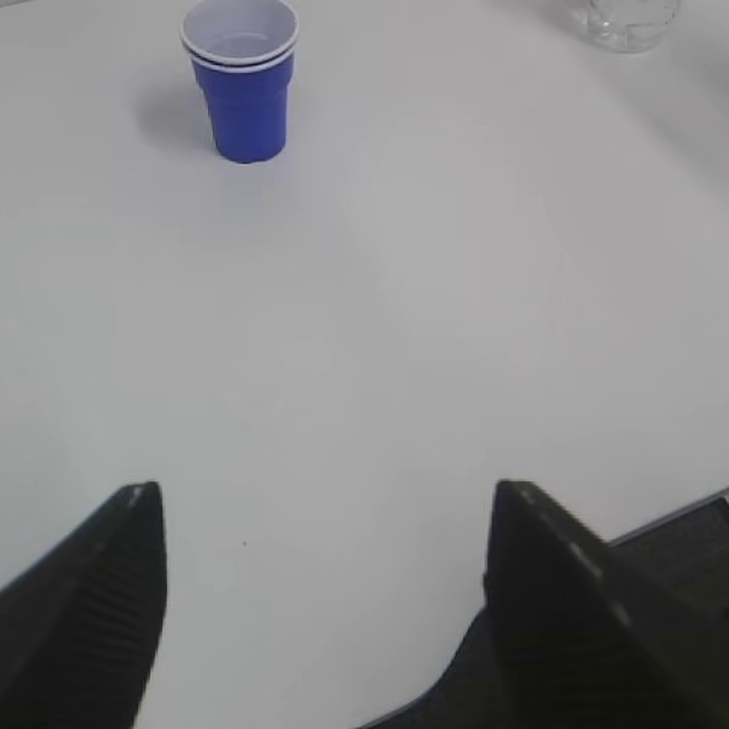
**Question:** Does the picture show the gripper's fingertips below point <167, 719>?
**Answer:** No.

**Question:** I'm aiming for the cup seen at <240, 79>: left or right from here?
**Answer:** Left.

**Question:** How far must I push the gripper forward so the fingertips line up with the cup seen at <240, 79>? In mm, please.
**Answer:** 367mm.

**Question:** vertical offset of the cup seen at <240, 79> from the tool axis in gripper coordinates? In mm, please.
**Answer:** Up 57mm.

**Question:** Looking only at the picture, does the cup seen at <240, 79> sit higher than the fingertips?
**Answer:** Yes.

